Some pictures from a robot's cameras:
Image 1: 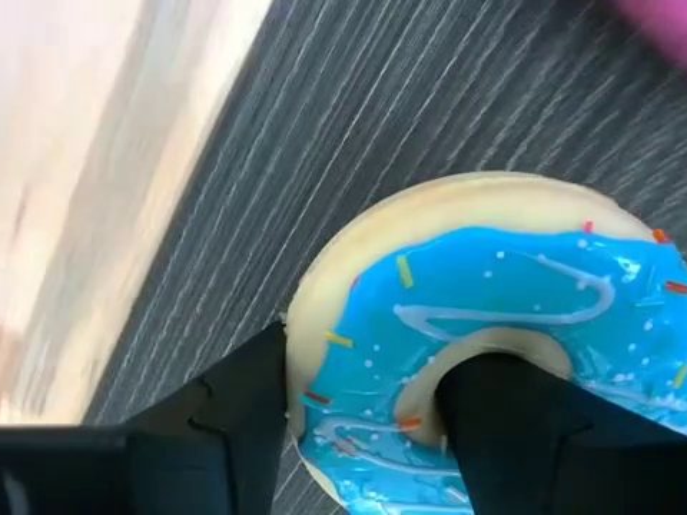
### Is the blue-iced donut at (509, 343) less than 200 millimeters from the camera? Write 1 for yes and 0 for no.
1

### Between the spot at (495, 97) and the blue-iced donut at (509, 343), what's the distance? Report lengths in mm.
~74 millimeters

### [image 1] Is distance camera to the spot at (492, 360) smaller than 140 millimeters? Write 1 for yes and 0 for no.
1

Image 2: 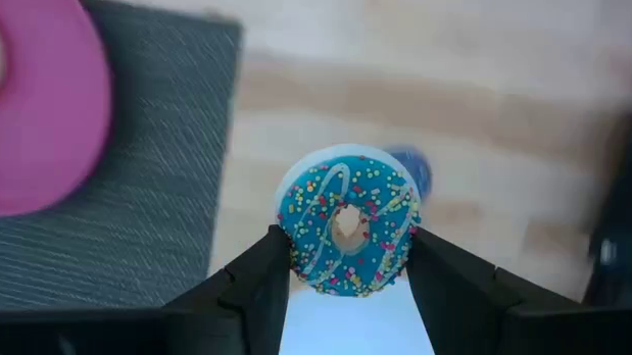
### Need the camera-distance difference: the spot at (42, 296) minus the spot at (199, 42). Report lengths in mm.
The spot at (42, 296) is 45 millimeters farther back.

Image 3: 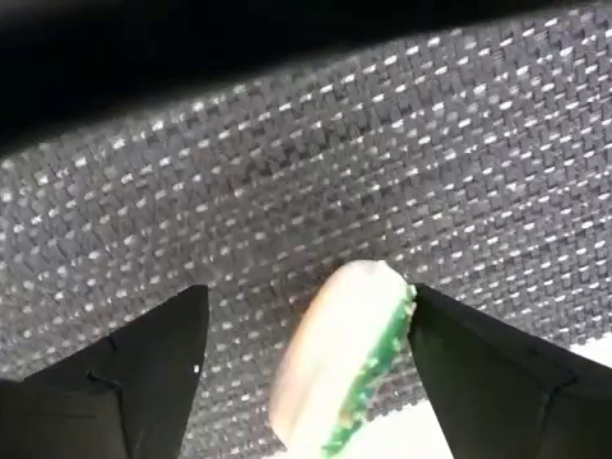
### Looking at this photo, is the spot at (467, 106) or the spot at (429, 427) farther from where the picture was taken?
The spot at (429, 427) is farther.

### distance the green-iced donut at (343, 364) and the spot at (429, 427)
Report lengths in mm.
Looks like 80 millimeters.

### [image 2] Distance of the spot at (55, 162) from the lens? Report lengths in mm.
Looks like 259 millimeters.

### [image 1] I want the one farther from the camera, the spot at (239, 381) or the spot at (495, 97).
The spot at (495, 97) is the farther one.

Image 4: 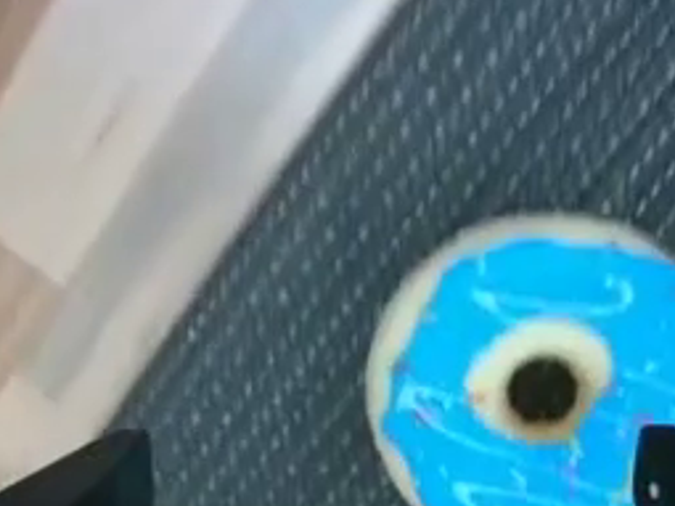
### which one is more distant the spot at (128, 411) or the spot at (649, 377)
The spot at (128, 411), I'd say.

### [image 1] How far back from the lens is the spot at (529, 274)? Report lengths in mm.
I'd say 73 millimeters.

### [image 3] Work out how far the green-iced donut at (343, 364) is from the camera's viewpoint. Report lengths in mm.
96 millimeters from the camera.

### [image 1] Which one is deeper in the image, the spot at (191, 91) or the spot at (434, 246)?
The more distant is the spot at (191, 91).

